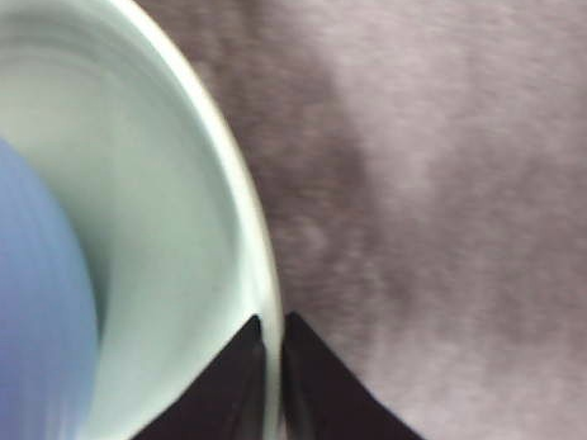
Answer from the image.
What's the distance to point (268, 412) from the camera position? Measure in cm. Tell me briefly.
That's 11.0 cm.
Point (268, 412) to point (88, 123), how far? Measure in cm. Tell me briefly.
roughly 9.6 cm
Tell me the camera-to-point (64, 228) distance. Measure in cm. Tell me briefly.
Depth: 14.5 cm.
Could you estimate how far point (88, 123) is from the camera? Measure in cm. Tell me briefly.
Looks like 15.9 cm.
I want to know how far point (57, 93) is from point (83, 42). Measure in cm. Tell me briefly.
Around 1.7 cm.
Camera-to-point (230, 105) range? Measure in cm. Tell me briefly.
The depth is 14.7 cm.
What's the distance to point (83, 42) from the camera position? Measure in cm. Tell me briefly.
15.3 cm or so.
